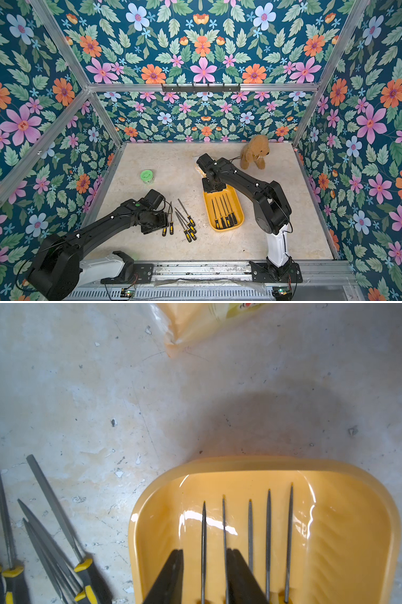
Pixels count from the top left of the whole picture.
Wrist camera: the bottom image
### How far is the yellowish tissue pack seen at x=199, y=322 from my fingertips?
13.2 centimeters.

